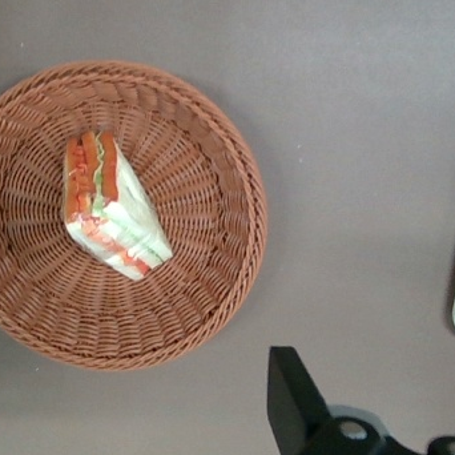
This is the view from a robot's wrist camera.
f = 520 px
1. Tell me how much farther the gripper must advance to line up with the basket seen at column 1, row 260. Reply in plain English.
345 millimeters from the fingertips.
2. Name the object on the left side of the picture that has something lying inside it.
It is a round brown wicker basket.
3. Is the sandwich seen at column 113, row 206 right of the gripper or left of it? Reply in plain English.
Left, judging by the image.
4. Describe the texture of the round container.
It has a woven, wicker-like texture with strands radiating from the middle and a braided rim.
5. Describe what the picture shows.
A wrapped sandwich lies in a round brown woven basket on a plain grey surface, with part of a black gripper visible at the bottom right.
